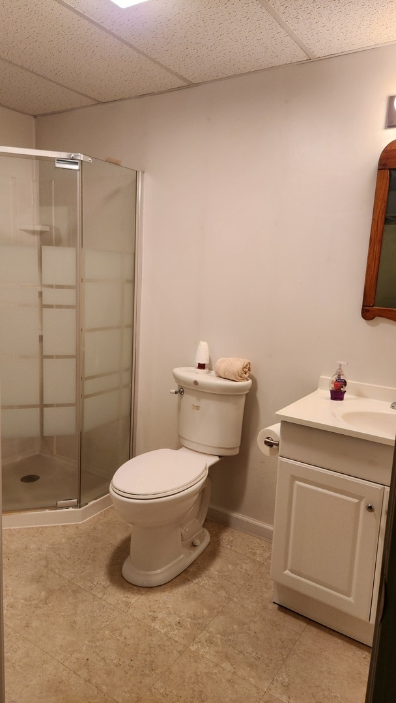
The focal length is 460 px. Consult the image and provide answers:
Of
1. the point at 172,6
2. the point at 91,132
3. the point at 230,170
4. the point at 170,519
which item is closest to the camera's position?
the point at 172,6

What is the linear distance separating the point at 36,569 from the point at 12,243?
155 centimetres

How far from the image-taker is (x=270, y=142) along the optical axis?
2125 millimetres

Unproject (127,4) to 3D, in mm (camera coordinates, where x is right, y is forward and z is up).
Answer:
(-244, 1602, 1198)

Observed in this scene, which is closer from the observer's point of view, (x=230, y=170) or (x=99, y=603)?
(x=99, y=603)

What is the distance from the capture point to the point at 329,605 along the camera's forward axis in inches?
67.0

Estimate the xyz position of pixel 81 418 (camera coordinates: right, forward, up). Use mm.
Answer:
(-614, 2449, -356)

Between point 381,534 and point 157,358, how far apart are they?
152 centimetres

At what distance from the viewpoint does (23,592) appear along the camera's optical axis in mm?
1883

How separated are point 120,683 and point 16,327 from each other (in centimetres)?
163

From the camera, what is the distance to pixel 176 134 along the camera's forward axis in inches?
95.0

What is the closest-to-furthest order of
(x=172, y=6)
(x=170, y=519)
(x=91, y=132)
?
(x=172, y=6), (x=170, y=519), (x=91, y=132)

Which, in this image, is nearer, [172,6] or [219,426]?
[172,6]

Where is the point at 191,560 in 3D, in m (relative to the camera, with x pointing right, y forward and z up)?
(-0.03, 2.12, -0.95)

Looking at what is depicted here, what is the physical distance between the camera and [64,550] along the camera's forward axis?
7.14 ft

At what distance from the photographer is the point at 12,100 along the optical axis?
107 inches

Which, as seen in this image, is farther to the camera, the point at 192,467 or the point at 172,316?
the point at 172,316

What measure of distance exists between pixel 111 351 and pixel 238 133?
51.0 inches

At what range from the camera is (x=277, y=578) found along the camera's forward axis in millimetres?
1802

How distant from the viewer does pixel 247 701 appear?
57.1 inches

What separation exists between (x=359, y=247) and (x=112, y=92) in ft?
5.14

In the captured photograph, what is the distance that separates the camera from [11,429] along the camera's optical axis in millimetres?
2475

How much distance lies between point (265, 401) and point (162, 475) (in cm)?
65
